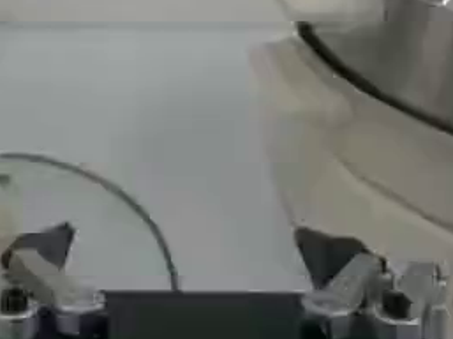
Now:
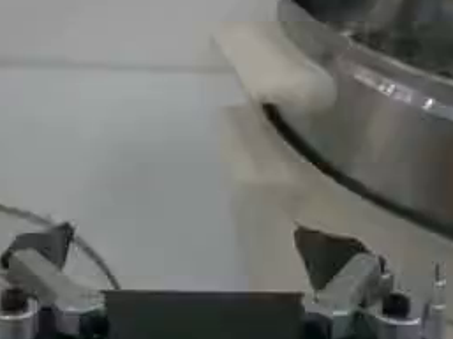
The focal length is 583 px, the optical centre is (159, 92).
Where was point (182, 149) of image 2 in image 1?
[215, 101]
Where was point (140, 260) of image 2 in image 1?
[177, 206]
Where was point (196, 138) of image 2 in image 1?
[229, 91]
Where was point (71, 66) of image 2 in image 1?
[100, 25]
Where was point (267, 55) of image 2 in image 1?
out of view
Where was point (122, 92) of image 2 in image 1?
[152, 49]
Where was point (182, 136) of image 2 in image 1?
[215, 90]
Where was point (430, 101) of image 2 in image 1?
out of view
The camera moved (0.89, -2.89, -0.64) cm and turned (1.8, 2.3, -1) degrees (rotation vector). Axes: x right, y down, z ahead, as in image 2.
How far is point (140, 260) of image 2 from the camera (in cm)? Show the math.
Same point in image 1: (177, 206)
Lens distortion: small
Without the rotation = (177, 206) rotated by (-1.8, -2.3, 1) degrees = (151, 225)
Shift in y = 225 - 260 = -35 px
Pixels from centre = 225 - 92 = 133 px
Depth = (focal length · move down - pixels from centre · move ahead) / shift = (583 · (-2.89) - 133 · (-0.64)) / (-35) = (-1684.87 - (-85.12)) / (-35) = -1599.75 / (-35) = 45.7 cm
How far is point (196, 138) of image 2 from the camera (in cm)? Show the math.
Same point in image 1: (229, 91)
Lens distortion: small
Without the rotation = (229, 91) rotated by (-1.8, -2.3, 1) degrees = (205, 110)
Shift in y = 110 - 138 = -28 px
Pixels from centre = 110 - 92 = 18 px
Depth = (focal length · move down - pixels from centre · move ahead) / shift = (583 · (-2.89) - 18 · (-0.64)) / (-28) = (-1684.87 - (-11.52)) / (-28) = -1673.35 / (-28) = 59.8 cm
